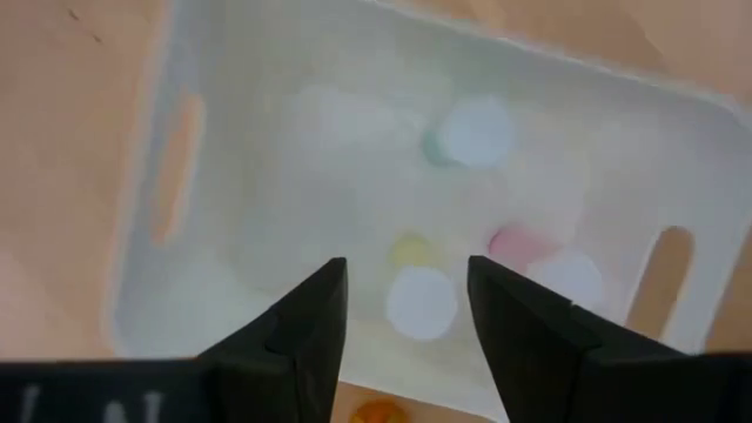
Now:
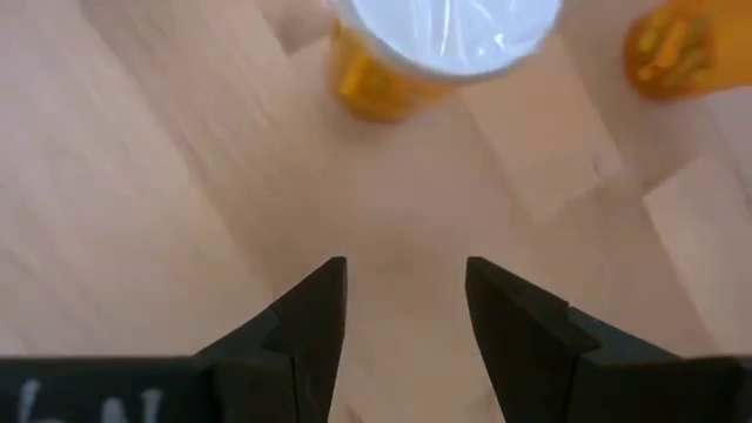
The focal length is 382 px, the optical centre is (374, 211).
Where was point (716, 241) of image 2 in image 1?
out of view
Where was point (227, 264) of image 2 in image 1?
out of view
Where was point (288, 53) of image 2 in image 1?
out of view
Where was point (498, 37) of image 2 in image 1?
out of view
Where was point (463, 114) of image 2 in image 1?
out of view
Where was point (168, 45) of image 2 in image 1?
out of view
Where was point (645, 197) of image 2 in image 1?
out of view
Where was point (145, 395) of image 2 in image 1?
on the gripper
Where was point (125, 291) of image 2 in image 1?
out of view
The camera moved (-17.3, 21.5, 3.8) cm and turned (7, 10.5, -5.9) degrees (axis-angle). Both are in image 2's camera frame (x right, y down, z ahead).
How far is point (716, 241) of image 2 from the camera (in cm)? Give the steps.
In image 1: out of view, so can't triangulate
Depth ≈ 16.4 cm
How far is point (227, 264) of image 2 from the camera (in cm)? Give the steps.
In image 1: out of view, so can't triangulate
Depth ≈ 12.9 cm
